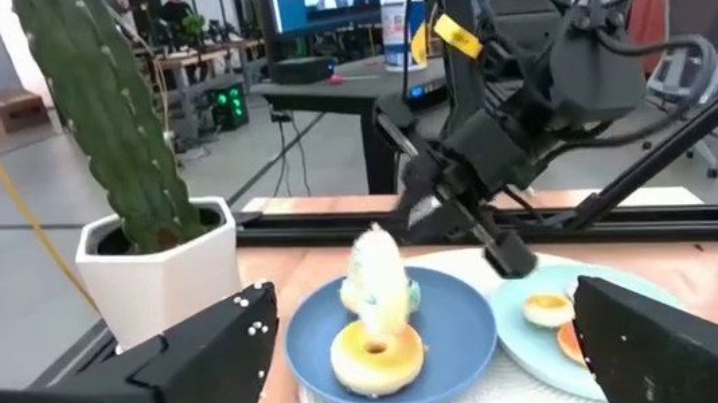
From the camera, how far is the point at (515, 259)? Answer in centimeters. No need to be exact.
About 33 centimeters from the camera.
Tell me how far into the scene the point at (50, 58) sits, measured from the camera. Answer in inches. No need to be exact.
Roughly 13 inches from the viewpoint.
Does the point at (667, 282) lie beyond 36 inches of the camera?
no
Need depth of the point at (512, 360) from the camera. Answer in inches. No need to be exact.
15 inches, roughly.
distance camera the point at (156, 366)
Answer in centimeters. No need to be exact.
Looks like 6 centimeters.
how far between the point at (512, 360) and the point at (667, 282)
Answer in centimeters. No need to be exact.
23 centimeters or so.
